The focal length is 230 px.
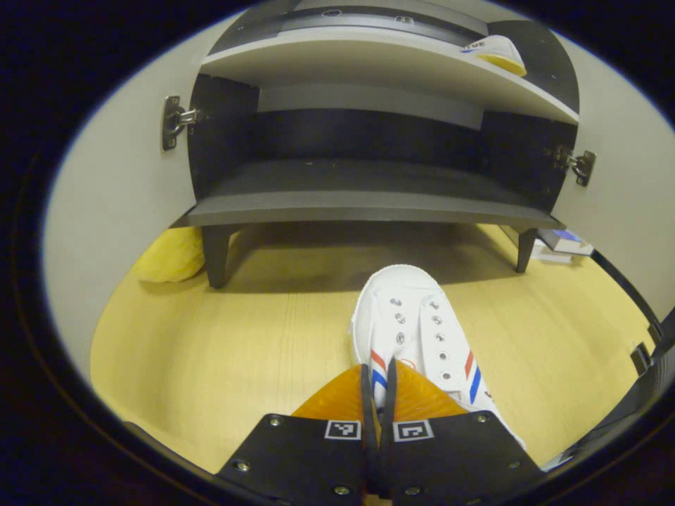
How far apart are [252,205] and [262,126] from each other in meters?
0.32

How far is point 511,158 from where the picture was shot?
304 millimetres

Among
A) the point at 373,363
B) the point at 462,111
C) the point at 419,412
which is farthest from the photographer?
the point at 462,111

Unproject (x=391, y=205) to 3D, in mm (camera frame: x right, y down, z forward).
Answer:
(47, -47, 188)

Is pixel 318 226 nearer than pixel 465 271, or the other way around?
pixel 465 271

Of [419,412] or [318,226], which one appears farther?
[318,226]

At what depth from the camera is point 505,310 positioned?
0.718ft

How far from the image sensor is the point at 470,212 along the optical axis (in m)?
0.19

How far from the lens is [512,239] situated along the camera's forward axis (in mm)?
361

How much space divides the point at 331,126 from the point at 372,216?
0.33 meters

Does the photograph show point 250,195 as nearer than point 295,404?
No

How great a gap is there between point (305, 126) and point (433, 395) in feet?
1.63

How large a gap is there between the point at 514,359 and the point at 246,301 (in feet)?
1.02

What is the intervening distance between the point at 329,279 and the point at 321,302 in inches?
1.65

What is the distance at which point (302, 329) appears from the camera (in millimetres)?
217

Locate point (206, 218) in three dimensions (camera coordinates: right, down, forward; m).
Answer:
(-0.123, -0.035, 0.181)

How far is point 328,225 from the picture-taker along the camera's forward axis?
0.39m

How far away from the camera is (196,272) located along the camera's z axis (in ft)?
0.87

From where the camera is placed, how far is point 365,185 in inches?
9.52

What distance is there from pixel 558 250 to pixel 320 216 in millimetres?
448

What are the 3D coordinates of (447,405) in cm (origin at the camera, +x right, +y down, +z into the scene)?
(4.4, 7.7, 6.8)

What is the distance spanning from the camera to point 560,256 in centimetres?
29.2

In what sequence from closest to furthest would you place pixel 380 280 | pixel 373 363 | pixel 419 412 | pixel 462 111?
1. pixel 419 412
2. pixel 373 363
3. pixel 380 280
4. pixel 462 111
